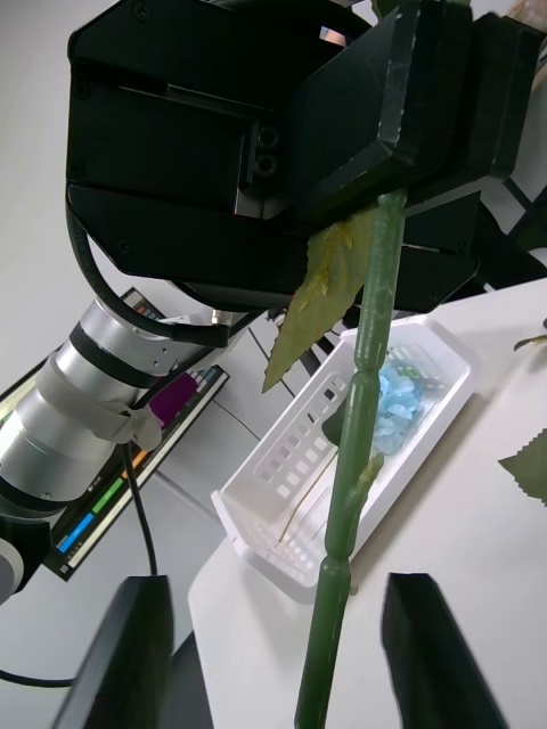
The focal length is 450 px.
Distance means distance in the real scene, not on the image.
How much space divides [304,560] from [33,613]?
2.10m

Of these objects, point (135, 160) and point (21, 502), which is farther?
point (21, 502)

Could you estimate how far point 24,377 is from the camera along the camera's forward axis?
73.53 inches

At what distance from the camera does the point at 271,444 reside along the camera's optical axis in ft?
2.44

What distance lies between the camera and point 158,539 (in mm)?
2214

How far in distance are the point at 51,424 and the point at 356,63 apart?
0.905 feet

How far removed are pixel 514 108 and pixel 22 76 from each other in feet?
8.53

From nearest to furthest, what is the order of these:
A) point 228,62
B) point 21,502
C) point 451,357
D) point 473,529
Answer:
point 228,62
point 21,502
point 473,529
point 451,357

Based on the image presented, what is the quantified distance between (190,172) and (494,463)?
1.506 feet

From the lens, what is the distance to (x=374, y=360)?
7.4 cm

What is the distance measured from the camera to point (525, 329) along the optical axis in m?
0.58

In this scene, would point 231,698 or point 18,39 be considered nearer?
point 231,698

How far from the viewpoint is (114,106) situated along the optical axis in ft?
0.34

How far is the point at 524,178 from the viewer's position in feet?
8.72

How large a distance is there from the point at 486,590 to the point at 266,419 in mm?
1994

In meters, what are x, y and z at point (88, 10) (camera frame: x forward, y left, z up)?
(2.071, 0.838, 1.663)

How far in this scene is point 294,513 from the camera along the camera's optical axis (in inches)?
27.73

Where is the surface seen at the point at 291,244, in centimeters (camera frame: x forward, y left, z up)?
(11.6, -0.6, 3.1)

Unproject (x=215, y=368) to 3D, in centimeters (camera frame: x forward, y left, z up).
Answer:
(221.8, 25.5, -1.2)

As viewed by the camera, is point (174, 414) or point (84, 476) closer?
point (84, 476)

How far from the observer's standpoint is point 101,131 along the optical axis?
0.10m

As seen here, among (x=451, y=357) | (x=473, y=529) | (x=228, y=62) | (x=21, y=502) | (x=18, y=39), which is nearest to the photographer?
(x=228, y=62)

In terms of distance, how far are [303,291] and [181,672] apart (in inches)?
100.60
